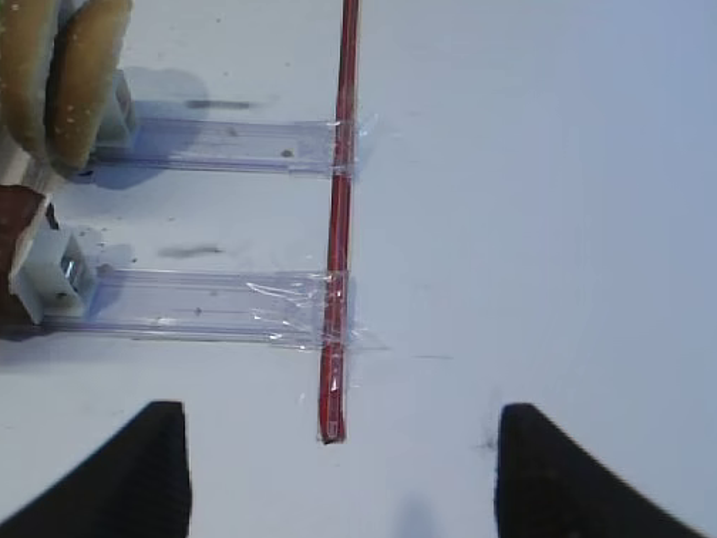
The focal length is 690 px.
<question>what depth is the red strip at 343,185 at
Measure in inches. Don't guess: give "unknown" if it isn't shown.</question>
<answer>About 13.1 in.</answer>
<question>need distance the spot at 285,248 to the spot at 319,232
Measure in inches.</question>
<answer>About 0.7 in.</answer>
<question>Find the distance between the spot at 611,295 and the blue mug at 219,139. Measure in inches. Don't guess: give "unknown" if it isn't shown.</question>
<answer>unknown</answer>
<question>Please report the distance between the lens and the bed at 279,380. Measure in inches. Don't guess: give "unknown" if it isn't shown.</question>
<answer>unknown</answer>
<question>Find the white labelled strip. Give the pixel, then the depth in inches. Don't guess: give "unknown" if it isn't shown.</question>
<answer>unknown</answer>
